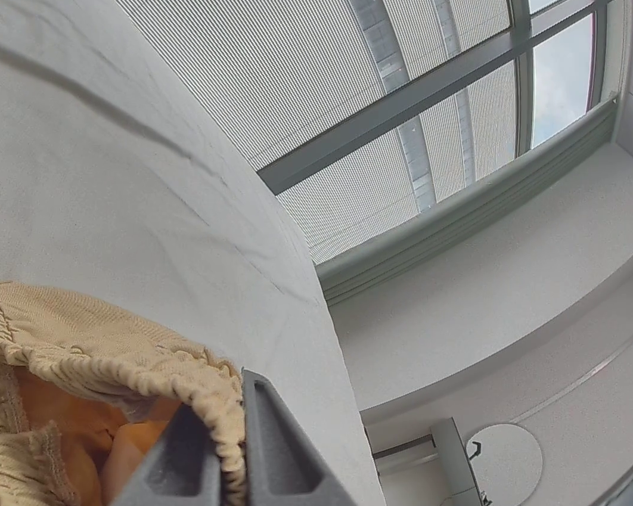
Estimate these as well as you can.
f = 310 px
Question: Range to pixel (222, 303), in m? No need to be exact. Tell me briefly.
Answer: Around 0.5 metres.

Question: Roughly how far is pixel (408, 400) from pixel (299, 251) in the actual scene, in m? No need to be exact. Tell me briefly.
Answer: 1.4 metres

Question: What's the camera depth reading for pixel (416, 70), in m? No need to be exact. Tell me briefly.
Answer: I'd estimate 1.4 metres.

Question: What is the distance between the camera and pixel (399, 153), in m? No need to be exact. Tell me briefly.
Answer: Maybe 1.6 metres.

Question: Is pixel (408, 400) more remote from the camera than pixel (299, 251)? Answer yes or no.
Answer: yes

Question: From the camera's point of view, which is nearer: pixel (499, 229) or pixel (129, 217)? Tell me briefly.
Answer: Pixel (129, 217) is the nearer one.

